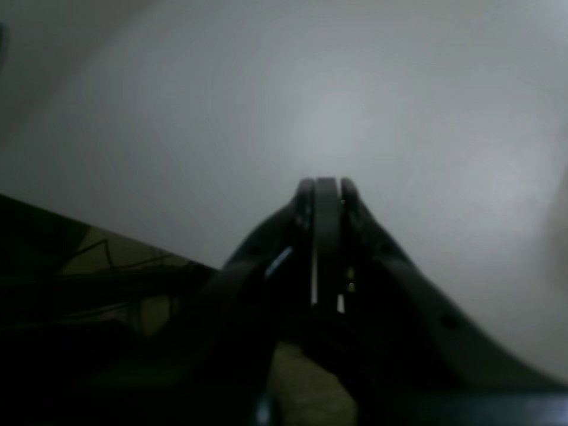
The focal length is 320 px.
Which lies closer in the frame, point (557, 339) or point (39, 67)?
point (557, 339)

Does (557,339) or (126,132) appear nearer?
(557,339)

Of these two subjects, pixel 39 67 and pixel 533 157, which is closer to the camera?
pixel 533 157

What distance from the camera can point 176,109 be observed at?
0.731 ft

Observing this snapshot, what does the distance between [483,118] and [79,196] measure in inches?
10.24

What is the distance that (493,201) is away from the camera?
6.68 inches

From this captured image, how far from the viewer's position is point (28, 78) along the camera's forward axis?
251mm

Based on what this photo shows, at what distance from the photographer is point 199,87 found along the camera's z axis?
222mm

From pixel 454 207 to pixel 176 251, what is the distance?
16.9 cm

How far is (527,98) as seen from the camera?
173mm

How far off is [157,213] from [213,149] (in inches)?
2.11

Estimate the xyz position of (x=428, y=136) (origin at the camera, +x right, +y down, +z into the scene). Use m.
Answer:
(0.086, -0.046, 0.183)

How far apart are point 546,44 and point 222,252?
0.769 feet

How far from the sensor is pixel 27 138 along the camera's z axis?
0.244 meters

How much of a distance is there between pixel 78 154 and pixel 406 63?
0.223 m

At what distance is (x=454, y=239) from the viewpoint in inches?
6.78

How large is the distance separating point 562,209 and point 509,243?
1.38 inches

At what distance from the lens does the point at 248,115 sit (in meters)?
0.212

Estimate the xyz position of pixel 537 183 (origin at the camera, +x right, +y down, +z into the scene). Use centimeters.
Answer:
(14.4, -1.7, 16.5)

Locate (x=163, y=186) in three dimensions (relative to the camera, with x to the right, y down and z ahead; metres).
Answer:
(-0.076, -0.017, 0.217)

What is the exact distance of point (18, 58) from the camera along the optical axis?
0.256 metres
